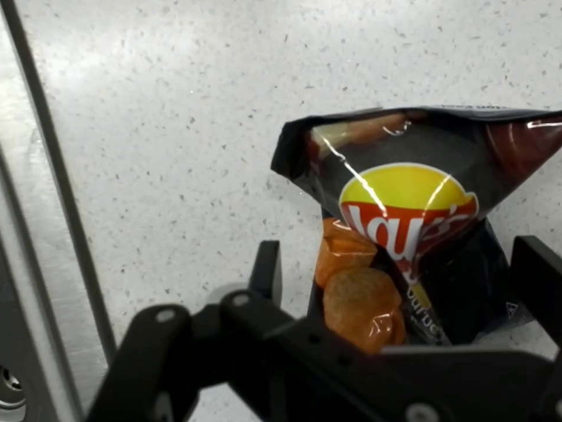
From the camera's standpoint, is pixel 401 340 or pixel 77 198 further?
pixel 77 198

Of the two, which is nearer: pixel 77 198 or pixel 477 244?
pixel 477 244

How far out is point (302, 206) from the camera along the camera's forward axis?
9.07 inches

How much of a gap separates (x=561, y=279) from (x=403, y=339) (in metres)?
0.086

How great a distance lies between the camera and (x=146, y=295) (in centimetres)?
24.8

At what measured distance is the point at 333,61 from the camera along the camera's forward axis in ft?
0.711

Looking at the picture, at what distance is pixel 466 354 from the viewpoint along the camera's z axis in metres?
0.089

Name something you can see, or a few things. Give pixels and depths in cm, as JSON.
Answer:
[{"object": "yellow-and-red logo", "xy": [399, 190], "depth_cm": 15.1}, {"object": "black packet", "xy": [422, 234], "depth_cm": 15.2}]

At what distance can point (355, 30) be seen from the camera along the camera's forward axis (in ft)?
0.699

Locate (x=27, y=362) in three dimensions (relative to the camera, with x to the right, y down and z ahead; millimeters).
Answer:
(-233, 140, 417)

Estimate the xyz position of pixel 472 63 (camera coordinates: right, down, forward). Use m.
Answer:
(0.097, -0.075, 0.209)

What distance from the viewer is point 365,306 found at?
7.83 inches

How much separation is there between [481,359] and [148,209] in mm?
193

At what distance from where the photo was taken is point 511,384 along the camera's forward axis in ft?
0.262

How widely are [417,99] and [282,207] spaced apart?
0.297 feet

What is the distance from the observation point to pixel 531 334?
22.8 cm

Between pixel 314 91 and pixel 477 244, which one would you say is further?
pixel 314 91

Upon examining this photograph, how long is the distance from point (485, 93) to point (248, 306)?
6.84 inches
